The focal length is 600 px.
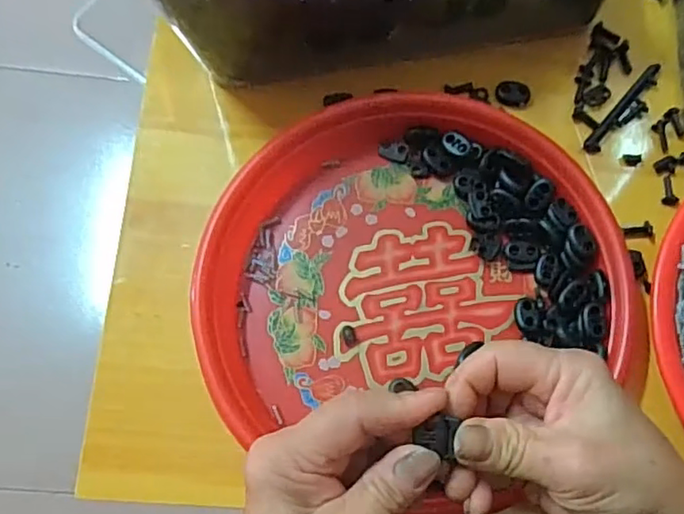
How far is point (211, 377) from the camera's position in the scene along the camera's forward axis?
0.320 meters

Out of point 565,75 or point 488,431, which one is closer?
point 488,431

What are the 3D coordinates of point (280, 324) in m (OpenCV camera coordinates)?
(-0.033, 0.040, 0.350)

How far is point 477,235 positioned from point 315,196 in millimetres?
100

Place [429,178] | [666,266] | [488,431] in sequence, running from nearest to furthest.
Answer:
1. [488,431]
2. [666,266]
3. [429,178]

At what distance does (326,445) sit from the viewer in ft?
0.747

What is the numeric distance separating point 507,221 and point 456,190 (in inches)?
1.44

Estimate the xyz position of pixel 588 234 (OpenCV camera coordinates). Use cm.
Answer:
(14.3, -1.3, 33.3)

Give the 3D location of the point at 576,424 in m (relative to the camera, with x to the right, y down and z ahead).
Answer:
(0.094, 0.067, 0.223)

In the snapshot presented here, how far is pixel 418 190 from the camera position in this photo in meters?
0.369

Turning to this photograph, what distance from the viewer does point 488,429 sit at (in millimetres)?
235

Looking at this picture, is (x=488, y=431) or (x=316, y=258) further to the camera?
(x=316, y=258)

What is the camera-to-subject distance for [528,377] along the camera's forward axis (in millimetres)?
246

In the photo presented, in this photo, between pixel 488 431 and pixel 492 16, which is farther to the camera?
pixel 492 16

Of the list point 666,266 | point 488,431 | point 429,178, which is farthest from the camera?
point 429,178

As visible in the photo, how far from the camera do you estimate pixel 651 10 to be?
15.76 inches

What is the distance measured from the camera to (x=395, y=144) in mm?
378

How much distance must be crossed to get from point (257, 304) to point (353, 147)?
0.365 ft

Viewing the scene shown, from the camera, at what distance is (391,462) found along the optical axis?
236 mm

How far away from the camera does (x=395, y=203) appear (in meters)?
0.368

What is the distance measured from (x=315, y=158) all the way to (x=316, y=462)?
0.201 metres

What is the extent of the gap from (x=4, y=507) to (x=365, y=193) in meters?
0.751
